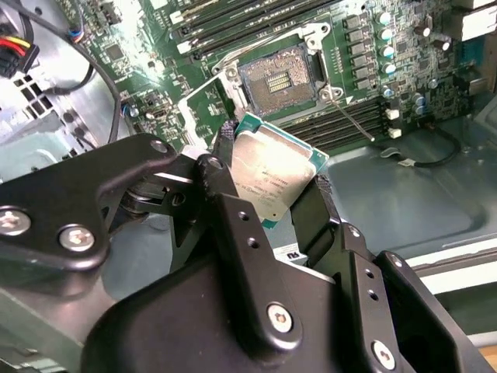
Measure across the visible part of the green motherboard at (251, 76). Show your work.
Real span ≈ 30.3 cm
Edge pixels: (111, 76), (455, 76)
Apparent span = 455 − 111 = 344 px
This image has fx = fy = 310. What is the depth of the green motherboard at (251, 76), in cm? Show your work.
Distance from the camera = focal length × real span / apparent span = 310 × 30.3 / 344 = 27.3 cm
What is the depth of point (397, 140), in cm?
29.9
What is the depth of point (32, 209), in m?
0.062
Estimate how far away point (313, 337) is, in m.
0.071
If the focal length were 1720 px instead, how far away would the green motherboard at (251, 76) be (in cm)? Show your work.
Distance from the camera = focal length × real span / apparent span = 1720 × 30.3 / 344 = 151.5 cm
